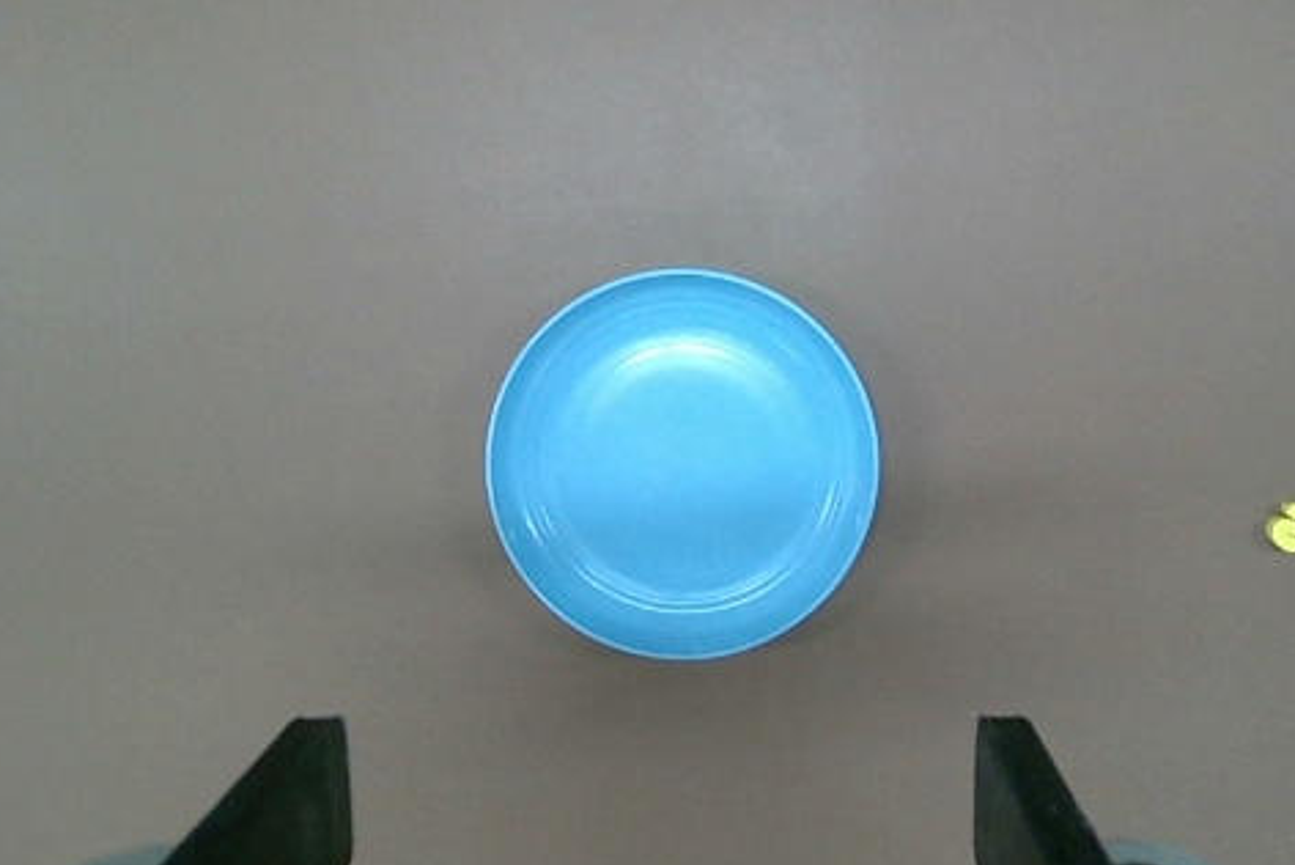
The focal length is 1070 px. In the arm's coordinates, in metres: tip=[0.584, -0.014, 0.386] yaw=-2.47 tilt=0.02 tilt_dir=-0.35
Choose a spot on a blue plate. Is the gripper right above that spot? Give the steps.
Blue plate: pixel (684, 429)
Going straight down, the gripper lands at: (722, 407)
Gap right in the image: about -0.019 m
Gap up in the image: about -0.011 m
Image right, in the arm's axes = (cos(yaw), sin(yaw)) = (cos(-2.47), sin(-2.47)) = (-0.783, -0.622)
Image up, in the arm's axes = (-sin(yaw), cos(yaw)) = (0.622, -0.783)
Move = gap right * image right + gap up * image up = -0.019 * (-0.783, -0.622) + (-0.011) * (0.622, -0.783) = (0.008, 0.020) m
New position = tip + move = (0.584, -0.014) + (0.008, 0.020) = (0.592, 0.006) m
Length of the move = sqrt(0.008^2 + 0.020^2) = 0.022 m
Lined up (within 0.02 m)? 0.022 >= 0.02, so no
